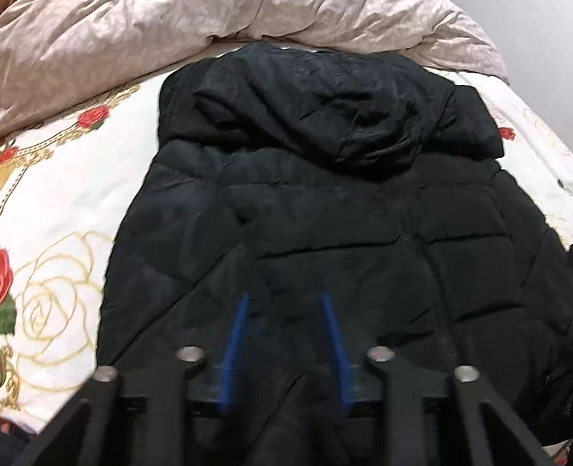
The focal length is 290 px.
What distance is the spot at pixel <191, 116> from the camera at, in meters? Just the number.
0.284
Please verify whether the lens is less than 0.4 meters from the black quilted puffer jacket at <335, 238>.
Yes
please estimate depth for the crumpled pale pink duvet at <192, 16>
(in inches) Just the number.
16.0
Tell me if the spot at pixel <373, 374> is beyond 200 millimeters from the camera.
No
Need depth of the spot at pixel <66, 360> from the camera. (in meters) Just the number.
0.163
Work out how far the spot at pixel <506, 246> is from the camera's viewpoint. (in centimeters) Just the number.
24.4
